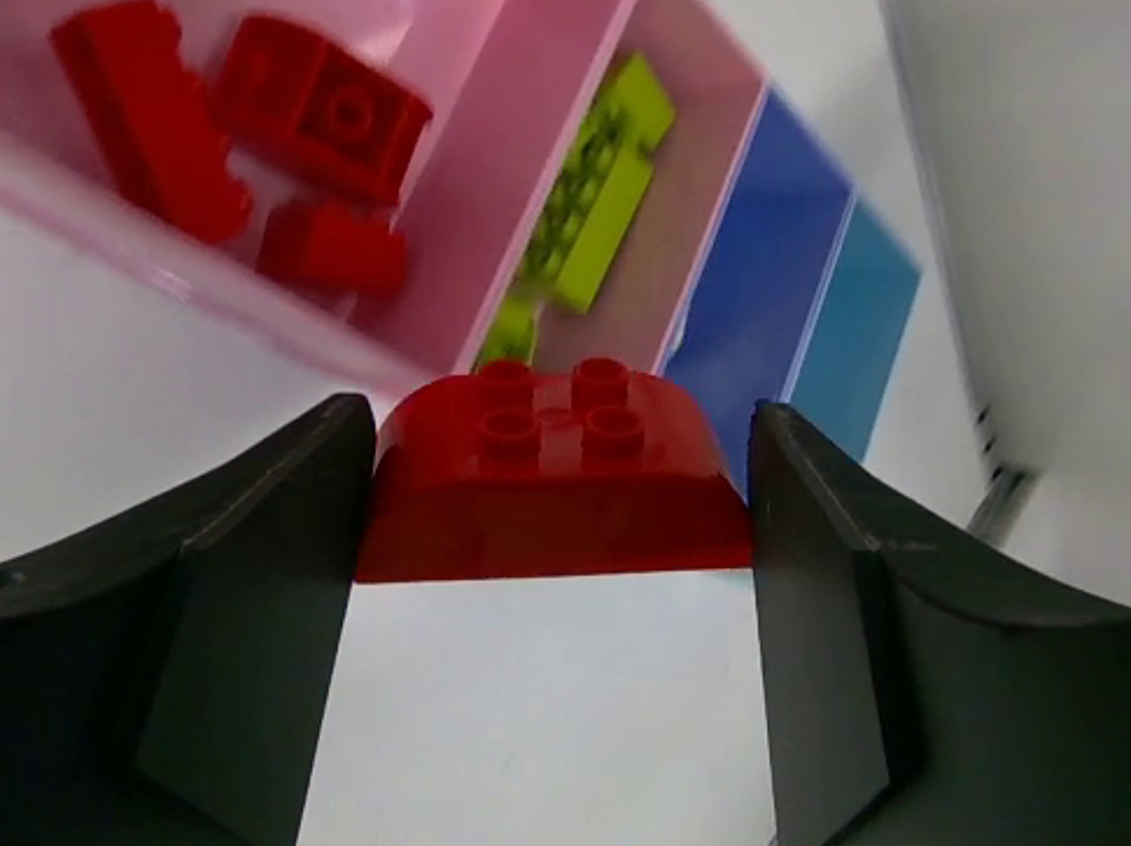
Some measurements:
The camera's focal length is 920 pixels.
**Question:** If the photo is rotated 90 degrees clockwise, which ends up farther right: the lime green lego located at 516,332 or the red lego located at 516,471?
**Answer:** the lime green lego

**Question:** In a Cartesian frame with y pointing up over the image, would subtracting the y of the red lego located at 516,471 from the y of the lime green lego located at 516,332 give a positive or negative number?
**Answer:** positive

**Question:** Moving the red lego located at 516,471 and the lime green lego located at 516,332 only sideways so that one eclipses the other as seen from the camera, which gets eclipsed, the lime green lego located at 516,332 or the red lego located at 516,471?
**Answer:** the lime green lego

